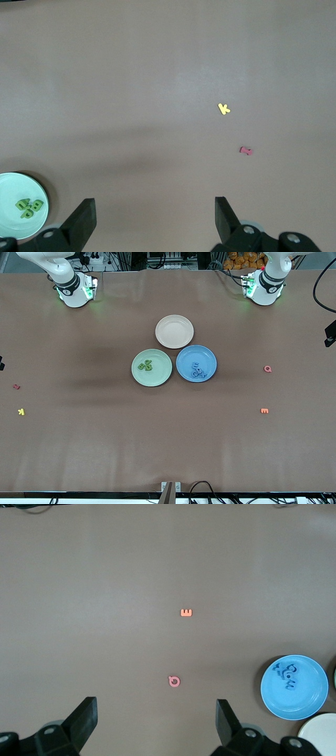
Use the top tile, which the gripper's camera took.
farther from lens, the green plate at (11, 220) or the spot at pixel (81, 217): the green plate at (11, 220)
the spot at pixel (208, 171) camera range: 59 centimetres
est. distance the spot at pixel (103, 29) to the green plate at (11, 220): 62 centimetres
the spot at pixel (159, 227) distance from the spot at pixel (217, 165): 25 centimetres
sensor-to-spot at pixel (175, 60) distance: 55 centimetres
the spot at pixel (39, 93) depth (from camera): 56 centimetres
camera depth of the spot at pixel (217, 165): 58 centimetres
